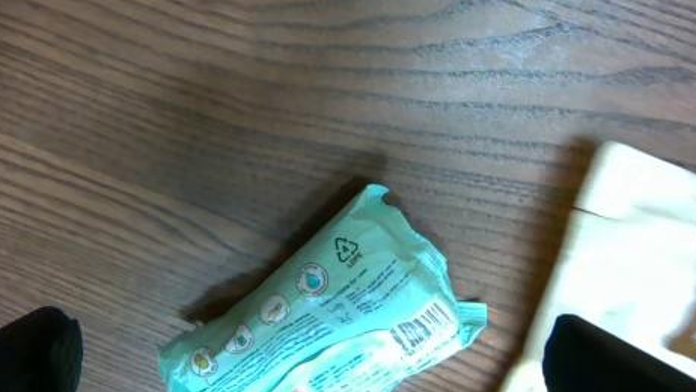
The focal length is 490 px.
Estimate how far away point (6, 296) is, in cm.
23.7
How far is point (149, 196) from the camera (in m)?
0.22
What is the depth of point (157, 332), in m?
0.23
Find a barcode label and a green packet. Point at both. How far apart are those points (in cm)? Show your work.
Barcode label: at (427, 330), depth ~ 19.7 cm
Green packet: at (353, 318), depth ~ 19.3 cm
Difference in the image plane ~ 3.1 cm
Depth difference = 19.7 - 19.3 = 0.4 cm
Distance = sqrt(difference in the image plane**2 + depth difference**2) = sqrt(3.1**2 + 0.4**2) = 3.1 cm
